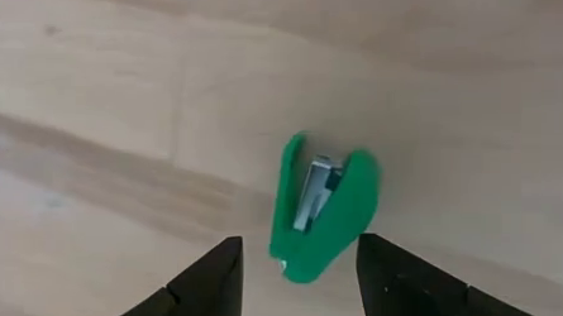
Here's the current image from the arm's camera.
Input: how far apart the small green stapler at (x=321, y=209) and the point at (x=182, y=30)
Output: Somewhere around 6.3 cm.
Input: Which object, the point at (x=132, y=171) or the point at (x=485, y=12), has more distance to the camera?
Output: The more distant is the point at (x=132, y=171).
Input: From this vantage point, how far off is the point at (x=25, y=82)?
Output: About 13.2 cm from the camera.
Input: Which one is farther, camera-wise: the point at (x=289, y=315) or the small green stapler at (x=321, y=209)?
Output: It would be the point at (x=289, y=315).
Input: Check which of the point at (x=182, y=30) and the point at (x=406, y=255) is farther from the camera.
Output: Farther: the point at (x=182, y=30)
Input: Distance of the point at (x=223, y=243) from the lens?
Output: 9.8 cm from the camera.
Input: How far do you reckon the point at (x=223, y=243) is from the point at (x=25, y=82)?
Output: approx 9.1 cm
